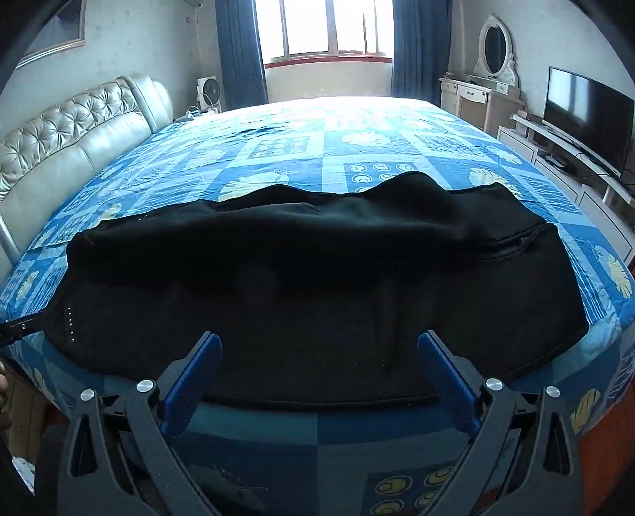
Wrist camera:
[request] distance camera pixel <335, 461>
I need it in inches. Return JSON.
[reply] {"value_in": 5}
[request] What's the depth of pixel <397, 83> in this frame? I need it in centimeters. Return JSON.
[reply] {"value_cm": 220}
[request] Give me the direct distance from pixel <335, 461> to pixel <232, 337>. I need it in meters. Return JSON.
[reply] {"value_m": 0.12}
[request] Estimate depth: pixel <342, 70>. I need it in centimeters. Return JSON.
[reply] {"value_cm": 233}
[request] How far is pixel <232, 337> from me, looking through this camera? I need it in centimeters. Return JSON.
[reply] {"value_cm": 18}
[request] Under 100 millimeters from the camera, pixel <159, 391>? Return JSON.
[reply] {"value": true}
